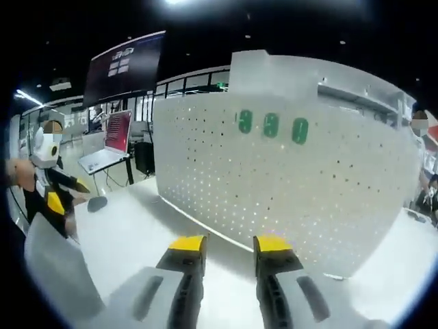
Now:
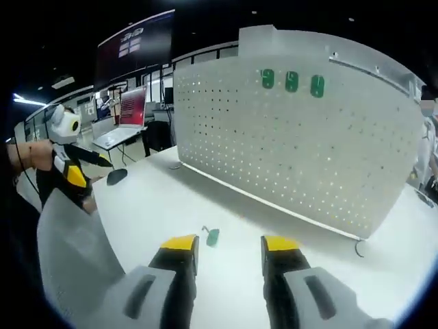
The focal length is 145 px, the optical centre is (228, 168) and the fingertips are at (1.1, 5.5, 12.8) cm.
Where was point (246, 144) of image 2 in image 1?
[220, 189]
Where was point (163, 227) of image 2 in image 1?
[141, 262]
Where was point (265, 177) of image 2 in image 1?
[240, 223]
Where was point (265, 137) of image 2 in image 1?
[241, 184]
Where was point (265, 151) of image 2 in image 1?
[240, 198]
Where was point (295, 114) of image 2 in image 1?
[275, 162]
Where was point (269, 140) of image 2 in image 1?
[246, 187]
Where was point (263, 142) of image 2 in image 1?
[238, 189]
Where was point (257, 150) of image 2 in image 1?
[232, 197]
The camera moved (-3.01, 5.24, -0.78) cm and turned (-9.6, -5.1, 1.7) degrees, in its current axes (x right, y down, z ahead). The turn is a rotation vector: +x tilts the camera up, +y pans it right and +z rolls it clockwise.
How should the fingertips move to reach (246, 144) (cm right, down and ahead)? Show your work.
Match in image 1: (220, 189)
Lens distortion: small
With the camera's turn undone = (220, 189) rotated by (9.6, 5.1, -1.7) degrees = (233, 165)
Disparity in y = 165 - 144 = 21 px
Pixels from centre = 165 - 168 = -3 px
Depth = (focal length * move down - pixels from centre * move ahead) / disparity = (145 * 5.24 - (-3) * (-0.78)) / 21 = (759.8 - 2.34) / 21 = 757.46 / 21 = 36.1 cm
Right of the camera = (x - centre x) * depth / focal length = (246 - 228) * 36.1 / 145 = 4.5 cm
Down from the camera = (y - centre y) * depth / focal length = (144 - 168) * 36.1 / 145 = -6.0 cm
From the fingertips = (right, down, depth) - fingertips = (4.5, -6.0, 36.1) - (1.1, 5.5, 12.8) = (3.4, -11.5, 23.3) cm
Between the fingers? no
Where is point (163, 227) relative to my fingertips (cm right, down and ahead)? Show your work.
Match in image 1: (141, 262)
Lens distortion: too large to triangulate
Estimated depth: about 30.0 cm
Right of the camera: about -15.4 cm
Down from the camera: about 14.1 cm
From the fingertips = (right, down, depth) - fingertips = (-15.4, 14.1, 30.0) - (1.1, 5.5, 12.8) = (-16.5, 8.6, 17.2) cm
Between the fingers? no
